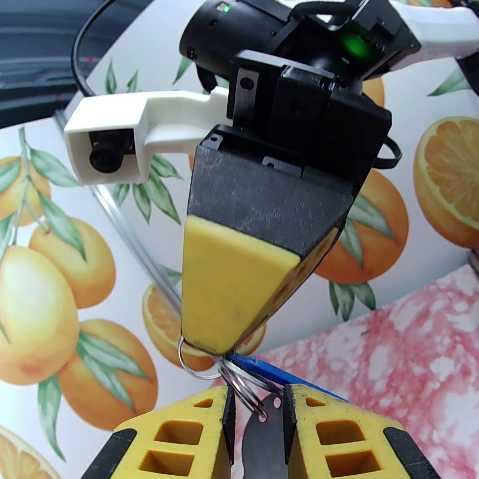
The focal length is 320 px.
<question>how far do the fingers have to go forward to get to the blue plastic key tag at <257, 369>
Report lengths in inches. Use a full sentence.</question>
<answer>Only counting the approach direction, the blue plastic key tag at <257, 369> is forward of the fingertip plane by 0.3 in.</answer>
